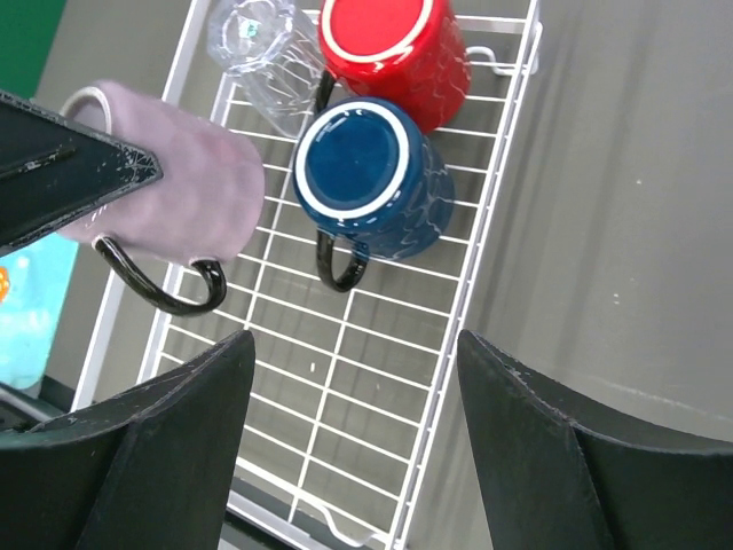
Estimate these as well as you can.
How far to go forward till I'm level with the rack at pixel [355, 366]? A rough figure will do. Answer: Approximately 11 centimetres.
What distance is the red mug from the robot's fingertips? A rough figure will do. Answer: Approximately 19 centimetres.
